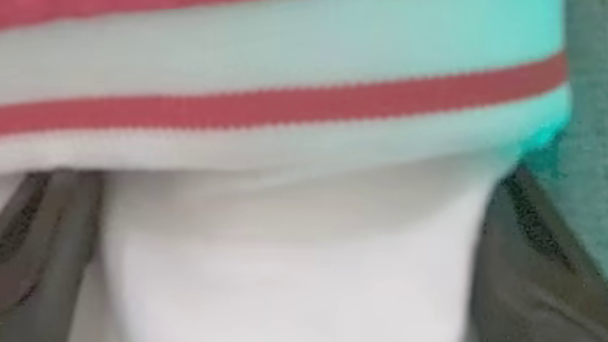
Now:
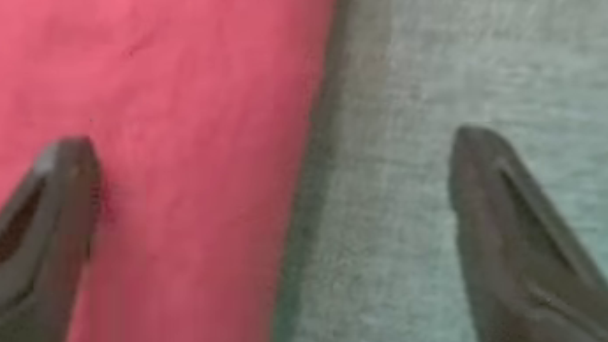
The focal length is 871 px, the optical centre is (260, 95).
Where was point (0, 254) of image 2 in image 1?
on the gripper
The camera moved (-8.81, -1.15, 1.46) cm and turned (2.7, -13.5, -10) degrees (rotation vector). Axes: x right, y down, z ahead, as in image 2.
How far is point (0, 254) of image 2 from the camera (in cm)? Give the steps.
Match in image 1: it moves with the camera, so can't triangulate
Depth by eye ≈ 9.0 cm
